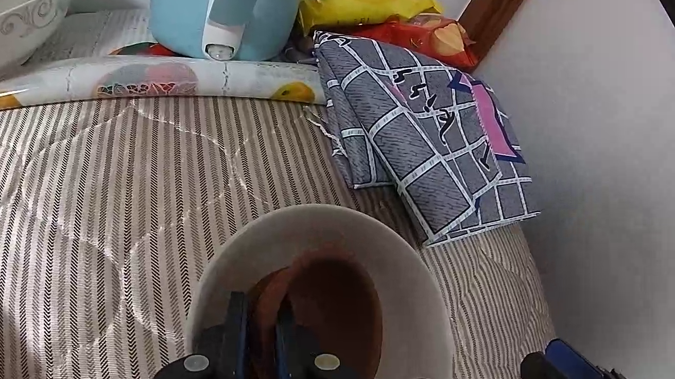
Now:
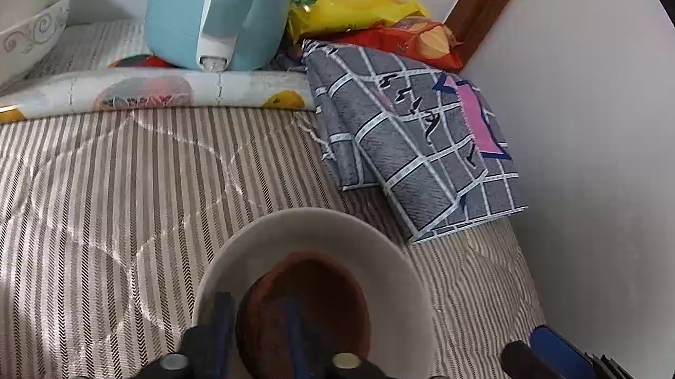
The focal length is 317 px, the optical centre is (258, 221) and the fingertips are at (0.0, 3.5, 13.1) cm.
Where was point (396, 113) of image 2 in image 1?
[411, 110]
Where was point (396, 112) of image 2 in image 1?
[411, 109]
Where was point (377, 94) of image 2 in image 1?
[392, 88]
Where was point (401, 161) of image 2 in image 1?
[417, 159]
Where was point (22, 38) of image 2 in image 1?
[20, 21]
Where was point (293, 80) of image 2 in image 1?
[303, 72]
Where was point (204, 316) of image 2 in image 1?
[211, 317]
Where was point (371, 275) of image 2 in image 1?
[385, 278]
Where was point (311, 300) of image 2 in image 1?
[320, 305]
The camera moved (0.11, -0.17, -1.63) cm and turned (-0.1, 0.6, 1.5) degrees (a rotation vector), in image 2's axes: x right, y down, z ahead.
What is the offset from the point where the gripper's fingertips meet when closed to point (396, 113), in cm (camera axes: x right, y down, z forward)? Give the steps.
In image 1: (411, 110)
Lens distortion: too large to triangulate
Estimated depth ~ 24.7 cm
Right of the camera ~ 12.0 cm
Down from the camera ~ -9.4 cm
Offset = (right, down, depth) - fingertips = (12.0, -9.4, 24.7) - (0.0, 3.5, 13.1) = (12.0, -12.9, 11.6) cm
Is that point where the fingertips would close? no
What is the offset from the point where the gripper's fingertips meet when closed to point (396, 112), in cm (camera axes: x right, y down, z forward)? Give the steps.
In image 1: (411, 109)
Lens distortion: too large to triangulate
Estimated depth ~ 24.8 cm
Right of the camera ~ 12.1 cm
Down from the camera ~ -9.6 cm
Offset = (right, down, depth) - fingertips = (12.1, -9.6, 24.8) - (0.0, 3.5, 13.1) = (12.1, -13.1, 11.7) cm
Is that point where the fingertips would close? no
